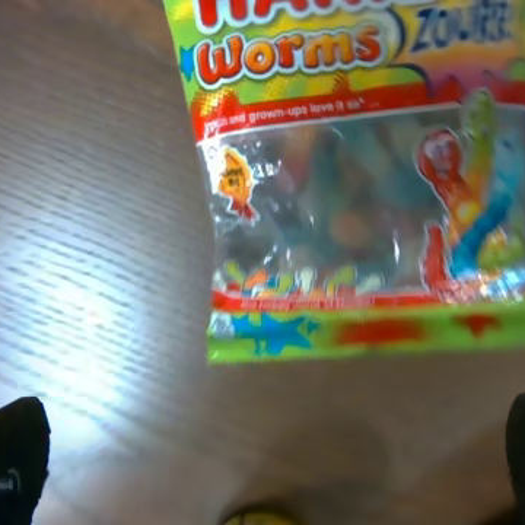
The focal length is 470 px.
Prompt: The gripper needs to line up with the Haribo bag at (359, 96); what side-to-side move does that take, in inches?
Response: right by 1.2 inches

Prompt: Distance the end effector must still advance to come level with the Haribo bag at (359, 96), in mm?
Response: approximately 102 millimetres

